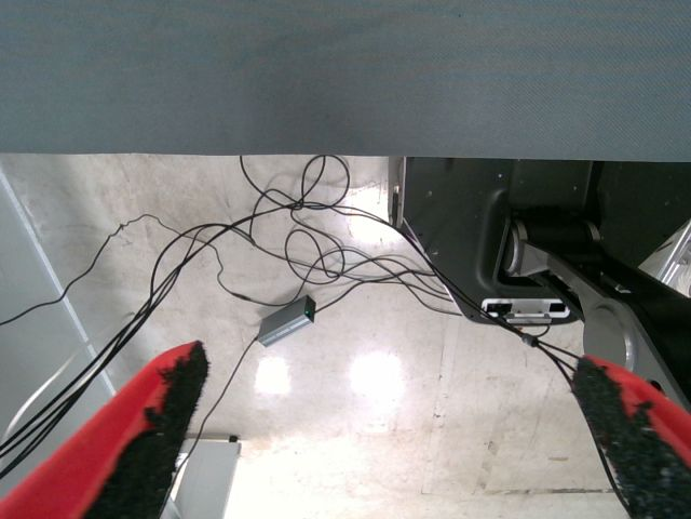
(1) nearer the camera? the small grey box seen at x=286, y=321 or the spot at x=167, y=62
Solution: the spot at x=167, y=62
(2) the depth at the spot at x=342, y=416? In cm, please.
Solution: approx. 183.1cm
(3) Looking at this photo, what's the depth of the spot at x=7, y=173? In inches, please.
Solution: approx. 46.6in
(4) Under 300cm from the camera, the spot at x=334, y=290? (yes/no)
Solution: yes
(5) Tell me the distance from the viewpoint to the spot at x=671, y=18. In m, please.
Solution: approx. 0.179m
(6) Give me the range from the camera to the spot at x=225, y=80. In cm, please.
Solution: approx. 19.5cm
